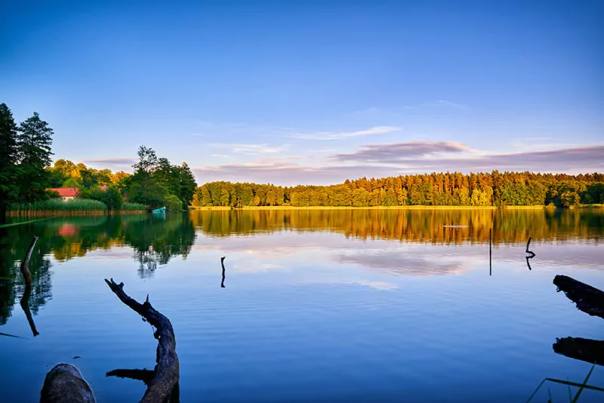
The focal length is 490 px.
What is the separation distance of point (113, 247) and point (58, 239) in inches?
302

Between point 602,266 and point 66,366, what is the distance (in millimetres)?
24264

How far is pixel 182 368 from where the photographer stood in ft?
32.2

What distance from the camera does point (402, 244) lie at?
36.4 m

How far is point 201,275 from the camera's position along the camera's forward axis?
861 inches

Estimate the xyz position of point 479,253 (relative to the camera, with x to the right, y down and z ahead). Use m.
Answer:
(10.78, 3.19, 29.61)

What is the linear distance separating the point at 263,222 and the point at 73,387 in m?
64.4

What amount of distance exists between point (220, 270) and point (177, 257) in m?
6.20

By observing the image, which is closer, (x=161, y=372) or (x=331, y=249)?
(x=161, y=372)

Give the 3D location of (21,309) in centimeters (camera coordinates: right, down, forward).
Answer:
(-847, 325, 1468)

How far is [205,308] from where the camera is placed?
599 inches

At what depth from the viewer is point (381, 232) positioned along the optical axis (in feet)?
161

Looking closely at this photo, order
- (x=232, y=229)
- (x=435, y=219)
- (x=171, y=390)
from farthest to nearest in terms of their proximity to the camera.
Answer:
1. (x=435, y=219)
2. (x=232, y=229)
3. (x=171, y=390)

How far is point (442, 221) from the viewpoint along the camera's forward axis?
233 feet

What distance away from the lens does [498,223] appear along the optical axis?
65.9m

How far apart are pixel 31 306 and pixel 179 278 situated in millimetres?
6737

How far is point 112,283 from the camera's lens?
38.9 feet

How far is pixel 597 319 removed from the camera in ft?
45.9

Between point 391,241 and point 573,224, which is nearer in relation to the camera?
point 391,241

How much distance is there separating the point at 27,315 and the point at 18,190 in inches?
1371

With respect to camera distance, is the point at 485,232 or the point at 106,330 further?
the point at 485,232

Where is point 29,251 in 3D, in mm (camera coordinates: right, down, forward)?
(-9716, 1792, 17359)

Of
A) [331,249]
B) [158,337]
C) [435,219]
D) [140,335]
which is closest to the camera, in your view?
[158,337]
